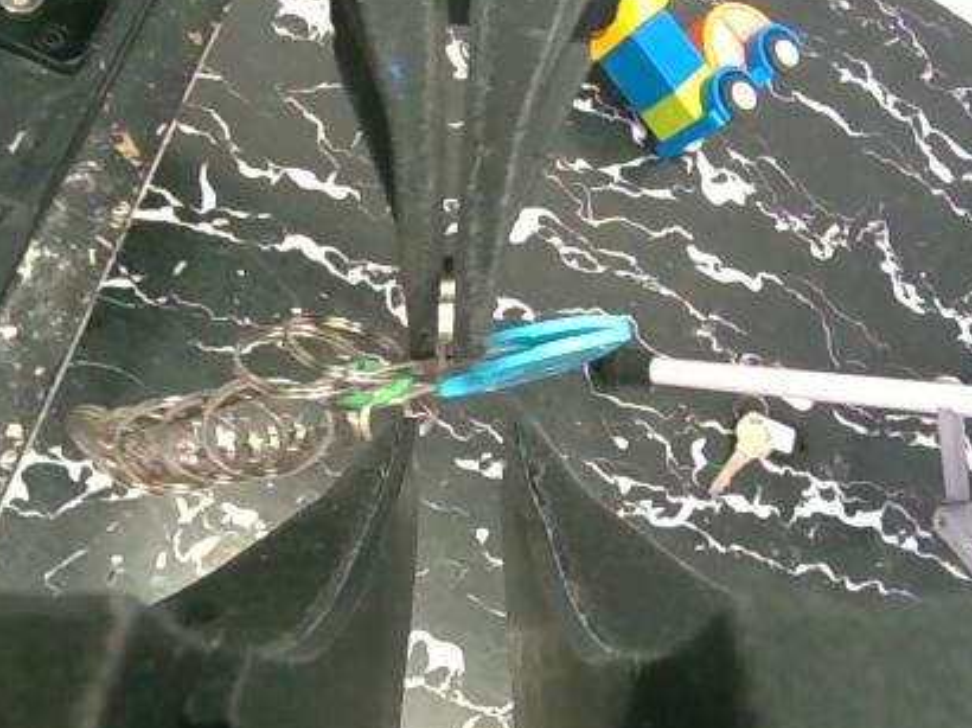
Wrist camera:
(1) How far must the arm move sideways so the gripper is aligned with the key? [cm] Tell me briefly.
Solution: 15.7 cm to the right, more or less.
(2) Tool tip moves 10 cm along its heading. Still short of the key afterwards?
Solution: yep
